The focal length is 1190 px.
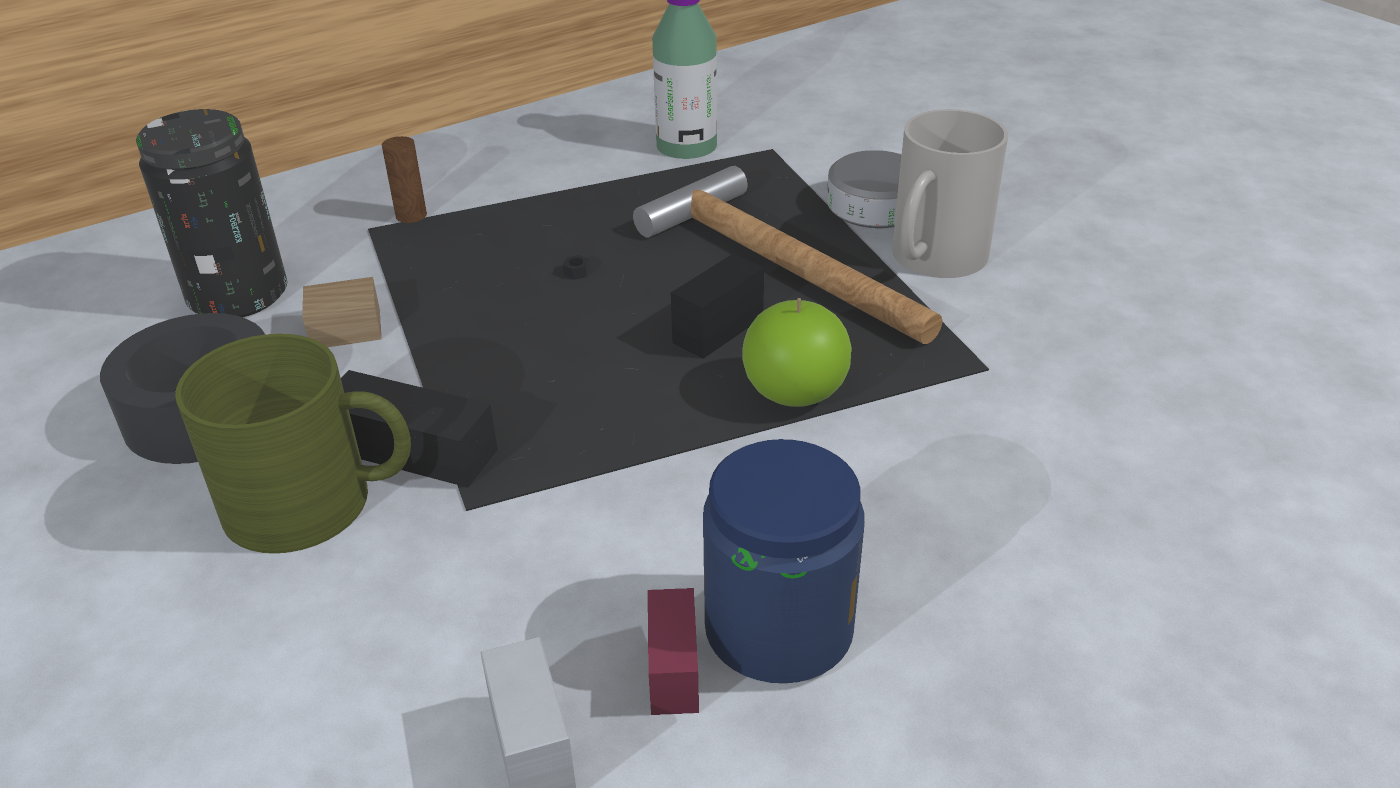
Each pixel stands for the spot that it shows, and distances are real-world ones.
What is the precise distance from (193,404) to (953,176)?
0.56 meters

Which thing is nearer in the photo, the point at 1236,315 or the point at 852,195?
the point at 1236,315

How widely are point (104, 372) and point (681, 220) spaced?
1.525 ft

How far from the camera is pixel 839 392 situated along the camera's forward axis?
84.6 cm

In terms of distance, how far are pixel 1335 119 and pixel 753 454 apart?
34.34 inches

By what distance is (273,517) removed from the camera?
0.71 m

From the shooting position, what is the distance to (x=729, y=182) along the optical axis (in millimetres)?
1047

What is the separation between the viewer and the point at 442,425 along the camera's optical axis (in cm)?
76.1

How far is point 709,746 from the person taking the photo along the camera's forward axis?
24.29 inches

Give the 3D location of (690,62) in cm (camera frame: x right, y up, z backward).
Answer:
(-0.9, 29.9, -107.6)

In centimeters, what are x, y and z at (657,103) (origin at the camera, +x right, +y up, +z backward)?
(-4.0, 27.2, -111.7)

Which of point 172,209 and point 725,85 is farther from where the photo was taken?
point 725,85

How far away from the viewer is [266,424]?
672 millimetres

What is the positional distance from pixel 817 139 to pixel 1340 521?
1.985 ft

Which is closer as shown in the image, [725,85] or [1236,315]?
[1236,315]

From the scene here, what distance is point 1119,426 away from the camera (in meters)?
0.81

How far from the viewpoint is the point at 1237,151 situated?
1.13 meters
